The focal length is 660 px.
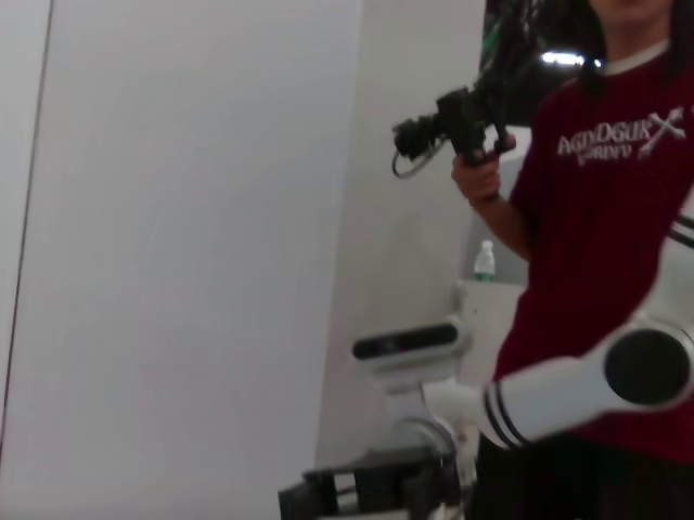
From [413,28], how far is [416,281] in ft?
2.595

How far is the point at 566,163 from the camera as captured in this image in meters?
1.149

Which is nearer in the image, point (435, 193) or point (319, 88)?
point (319, 88)

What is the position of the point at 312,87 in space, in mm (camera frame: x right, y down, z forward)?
(-36, -234, 878)

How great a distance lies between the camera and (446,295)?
2042 mm

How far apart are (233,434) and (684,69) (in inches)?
33.28

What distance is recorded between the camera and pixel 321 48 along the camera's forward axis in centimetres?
88.2

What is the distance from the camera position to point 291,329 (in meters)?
0.864

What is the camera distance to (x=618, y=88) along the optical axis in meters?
1.090

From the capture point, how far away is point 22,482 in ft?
2.697

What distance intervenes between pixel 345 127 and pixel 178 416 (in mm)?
435

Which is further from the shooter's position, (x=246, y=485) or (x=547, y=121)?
(x=547, y=121)

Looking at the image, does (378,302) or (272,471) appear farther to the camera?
(378,302)

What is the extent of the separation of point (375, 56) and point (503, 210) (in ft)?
3.468

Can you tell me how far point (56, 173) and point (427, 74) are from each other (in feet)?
4.822

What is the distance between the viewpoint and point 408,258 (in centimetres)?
202.7

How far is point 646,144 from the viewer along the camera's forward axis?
1.037 metres

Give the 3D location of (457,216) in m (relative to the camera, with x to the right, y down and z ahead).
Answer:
(0.365, -0.147, 2.059)

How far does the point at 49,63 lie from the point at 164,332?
1.210 feet

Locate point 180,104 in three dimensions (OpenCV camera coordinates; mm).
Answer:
(-206, -205, 858)

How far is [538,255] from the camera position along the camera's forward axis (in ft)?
3.881

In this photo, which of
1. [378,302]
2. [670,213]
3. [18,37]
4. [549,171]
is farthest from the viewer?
[378,302]

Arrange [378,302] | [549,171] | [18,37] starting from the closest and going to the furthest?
1. [18,37]
2. [549,171]
3. [378,302]
